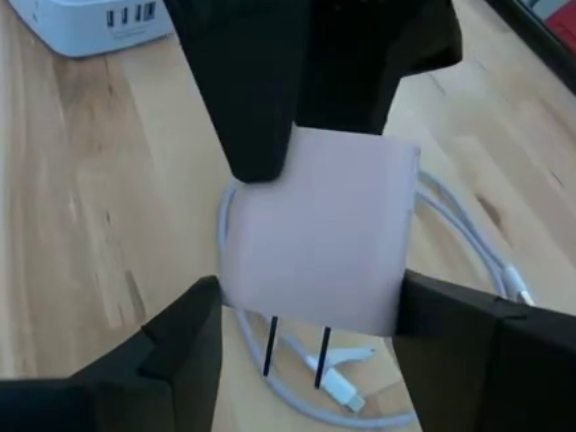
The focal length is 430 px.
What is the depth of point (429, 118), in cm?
38.4
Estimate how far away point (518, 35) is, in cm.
52.9
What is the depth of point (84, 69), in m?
0.307
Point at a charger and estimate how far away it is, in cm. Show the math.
Position in the image: (321, 228)
Edges: (299, 319), (329, 131)
Size in the image = sqrt((329 - 299)^2 + (319 - 131)^2) = 190 px
Real size: about 4.4 cm
Depth = focal length * real size / size in the image = 430 * 4.4 / 190 = 10.0 cm
